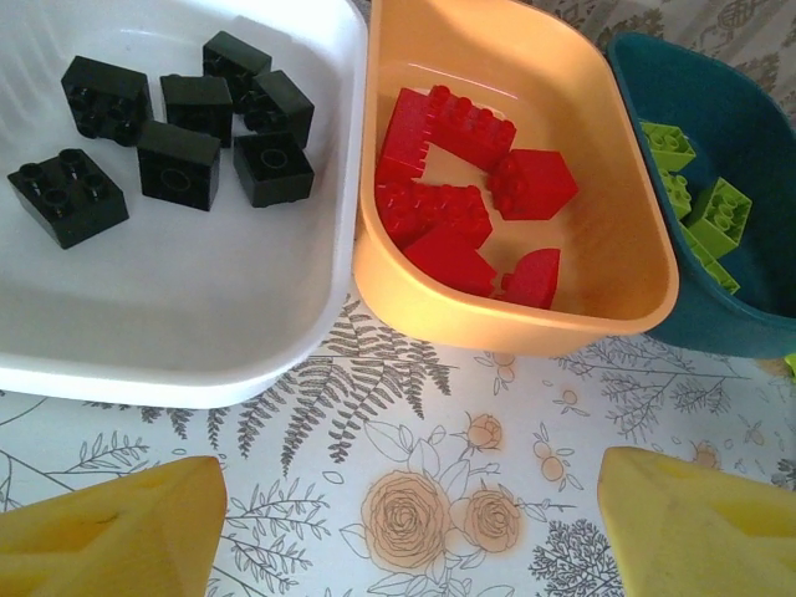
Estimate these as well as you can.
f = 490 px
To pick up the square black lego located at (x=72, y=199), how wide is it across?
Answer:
1.3 inches
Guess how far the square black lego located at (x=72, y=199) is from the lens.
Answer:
8.1 inches
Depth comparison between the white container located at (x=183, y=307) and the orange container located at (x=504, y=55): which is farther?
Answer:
the orange container
